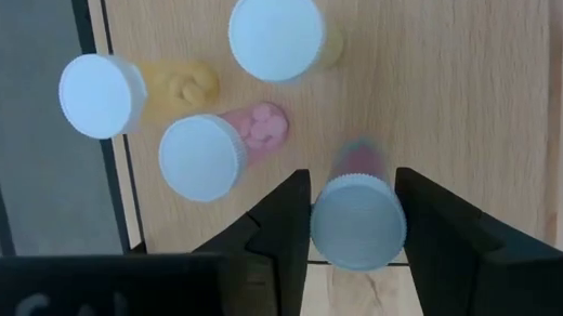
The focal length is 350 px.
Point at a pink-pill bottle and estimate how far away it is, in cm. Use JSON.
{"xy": [213, 144], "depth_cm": 10.1}
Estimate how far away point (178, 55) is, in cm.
16.4
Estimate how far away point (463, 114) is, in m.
0.146
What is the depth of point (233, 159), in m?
0.101
